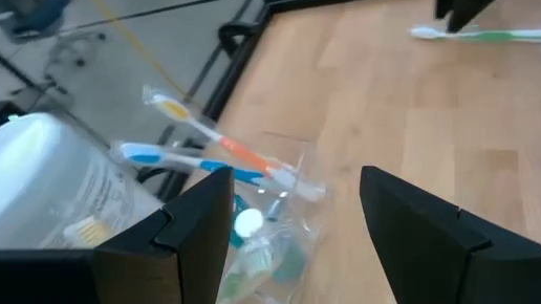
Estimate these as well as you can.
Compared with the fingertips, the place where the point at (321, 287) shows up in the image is lower.
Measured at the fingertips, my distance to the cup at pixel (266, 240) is 68mm.
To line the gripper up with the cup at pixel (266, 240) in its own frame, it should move 9mm left and 56mm down.
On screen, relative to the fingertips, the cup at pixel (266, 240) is lower.
